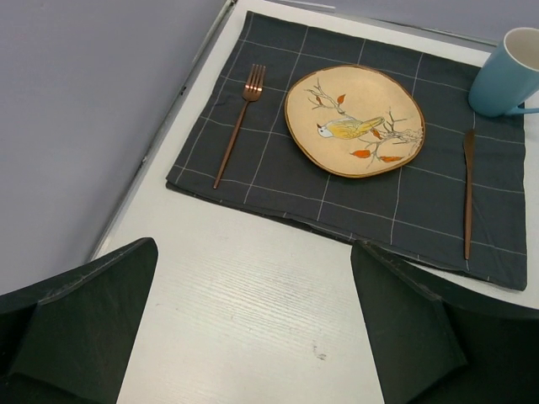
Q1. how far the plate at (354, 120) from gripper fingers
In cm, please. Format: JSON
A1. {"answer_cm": 38.8}

